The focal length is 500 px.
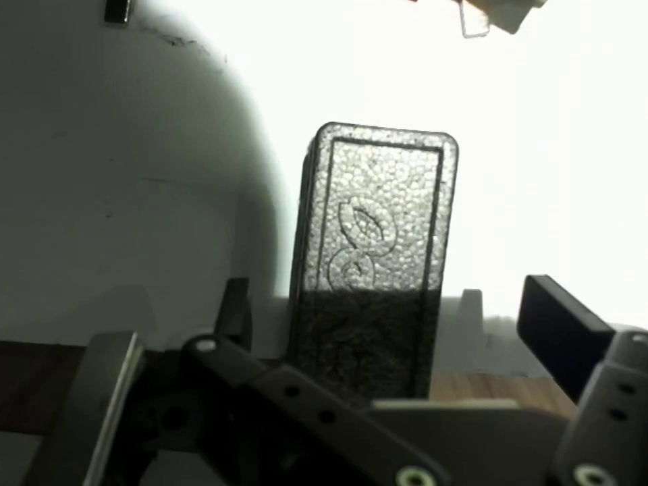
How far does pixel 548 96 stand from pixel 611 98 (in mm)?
22

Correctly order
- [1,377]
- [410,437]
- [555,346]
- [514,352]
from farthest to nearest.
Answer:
[1,377] → [514,352] → [555,346] → [410,437]

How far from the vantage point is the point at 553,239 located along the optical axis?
0.195m

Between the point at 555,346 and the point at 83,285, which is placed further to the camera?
the point at 83,285

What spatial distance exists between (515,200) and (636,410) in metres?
0.118

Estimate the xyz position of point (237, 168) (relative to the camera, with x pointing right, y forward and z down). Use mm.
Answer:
(-36, 204, -31)

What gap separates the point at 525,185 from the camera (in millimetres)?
196

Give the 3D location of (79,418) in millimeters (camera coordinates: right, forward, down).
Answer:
(-43, 86, 31)

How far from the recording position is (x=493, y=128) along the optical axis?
0.196m

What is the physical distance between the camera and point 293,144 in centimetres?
20.2

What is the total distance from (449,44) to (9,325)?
216mm

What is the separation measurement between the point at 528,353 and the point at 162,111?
17.6 centimetres

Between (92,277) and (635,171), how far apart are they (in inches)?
8.63

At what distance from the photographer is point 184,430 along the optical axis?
0.372 feet

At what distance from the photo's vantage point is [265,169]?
0.667 ft

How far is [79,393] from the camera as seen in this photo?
92 millimetres

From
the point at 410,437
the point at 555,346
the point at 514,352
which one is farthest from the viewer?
the point at 514,352

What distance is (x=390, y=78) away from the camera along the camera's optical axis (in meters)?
0.198

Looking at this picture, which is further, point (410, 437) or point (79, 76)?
point (79, 76)

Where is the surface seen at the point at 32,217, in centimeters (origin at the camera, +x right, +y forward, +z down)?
(-12.6, 20.8, -1.1)

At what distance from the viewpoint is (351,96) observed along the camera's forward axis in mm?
199

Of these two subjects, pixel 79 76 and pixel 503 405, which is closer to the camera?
pixel 503 405

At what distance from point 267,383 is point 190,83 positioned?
151 millimetres
